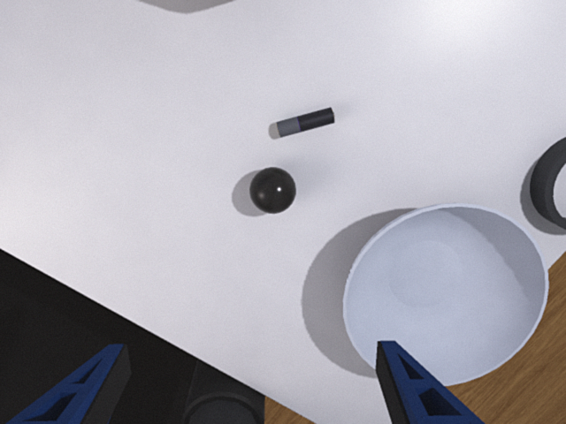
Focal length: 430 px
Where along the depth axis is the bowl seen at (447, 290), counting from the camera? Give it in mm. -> 437
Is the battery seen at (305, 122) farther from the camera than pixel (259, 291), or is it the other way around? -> pixel (259, 291)
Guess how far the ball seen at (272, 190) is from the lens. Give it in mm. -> 362
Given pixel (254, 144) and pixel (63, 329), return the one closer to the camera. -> pixel (254, 144)
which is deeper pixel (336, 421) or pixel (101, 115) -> pixel (336, 421)
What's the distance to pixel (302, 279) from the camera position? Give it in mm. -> 434
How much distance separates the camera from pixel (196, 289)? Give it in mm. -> 435
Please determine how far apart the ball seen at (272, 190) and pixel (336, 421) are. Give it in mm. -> 296
